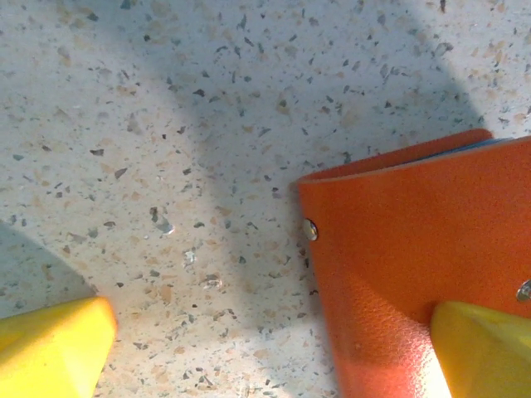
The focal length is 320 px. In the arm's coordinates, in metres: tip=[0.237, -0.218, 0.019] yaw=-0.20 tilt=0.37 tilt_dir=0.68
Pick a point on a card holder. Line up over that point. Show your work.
Card holder: at (414, 264)
Spot straight below the gripper: (262, 299)
Gap right in the picture ≈ 0.037 m
Gap up in the picture ≈ 0.017 m
Picture right, in the arm's axes = (cos(yaw), sin(yaw)) = (cos(-0.20), sin(-0.20)) = (0.980, -0.199)
Picture up, in the arm's axes = (-sin(yaw), cos(yaw)) = (0.199, 0.980)
Move = gap right × picture right + gap up × picture up = 0.037 × (0.980, -0.199) + 0.017 × (0.199, 0.980) = (0.040, 0.009) m
Target = tip + move = (0.237, -0.218) + (0.040, 0.009) = (0.277, -0.209) m
Length of the move = √(0.040² + 0.009²) = 0.041 m
Lined up to begin with (within 0.02 m)? 0.041 ≥ 0.02, so no
